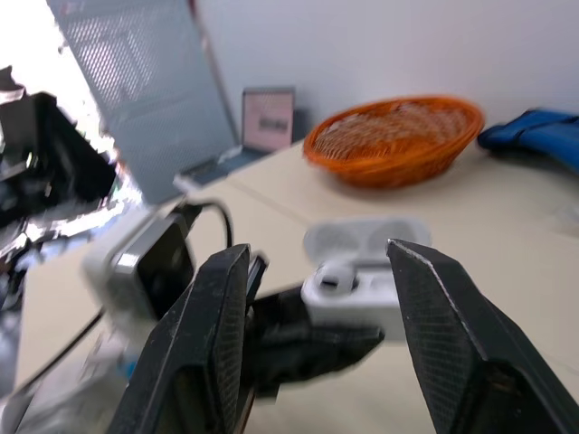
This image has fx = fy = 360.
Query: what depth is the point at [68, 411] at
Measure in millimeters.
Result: 174 mm
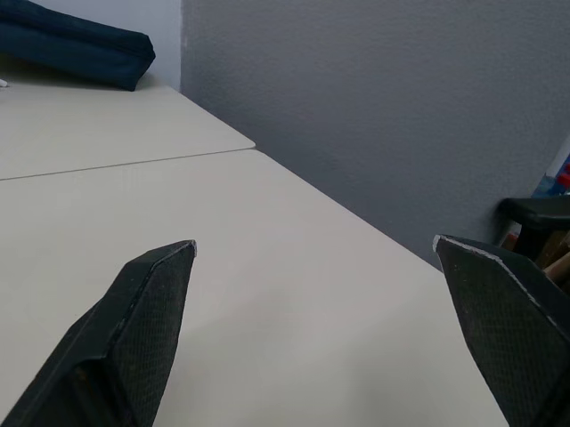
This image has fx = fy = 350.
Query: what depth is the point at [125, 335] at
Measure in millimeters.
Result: 61 mm
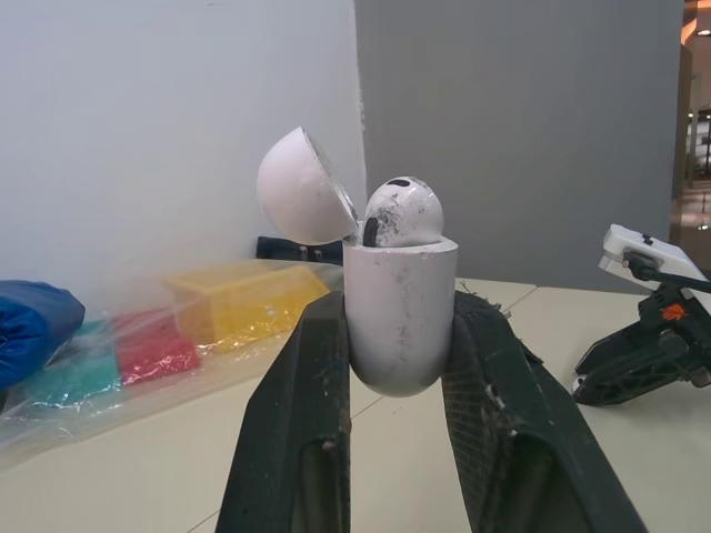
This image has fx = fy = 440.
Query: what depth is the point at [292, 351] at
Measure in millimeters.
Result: 72 mm
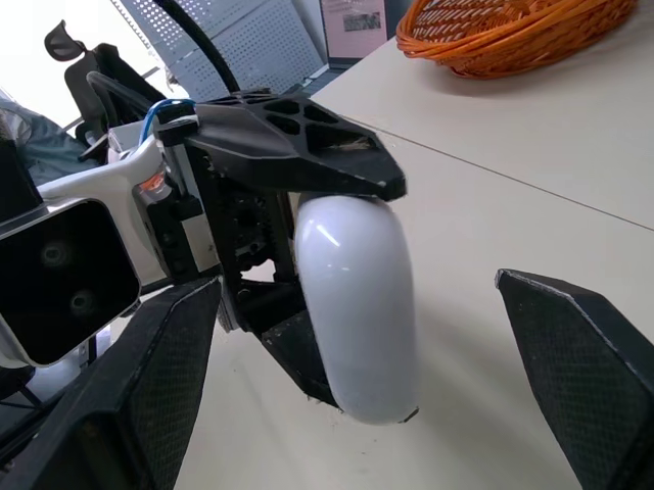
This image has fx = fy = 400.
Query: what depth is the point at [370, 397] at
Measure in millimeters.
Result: 78 mm
